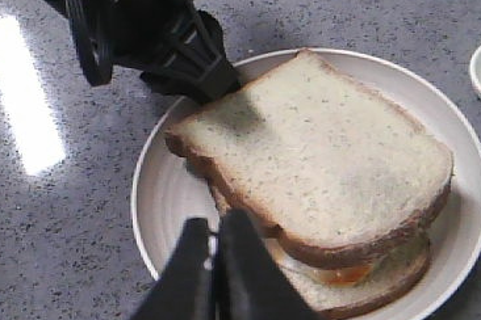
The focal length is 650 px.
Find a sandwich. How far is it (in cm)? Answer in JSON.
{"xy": [342, 177], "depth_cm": 32.6}
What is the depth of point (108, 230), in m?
0.396
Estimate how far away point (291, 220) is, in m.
0.312
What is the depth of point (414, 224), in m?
0.303
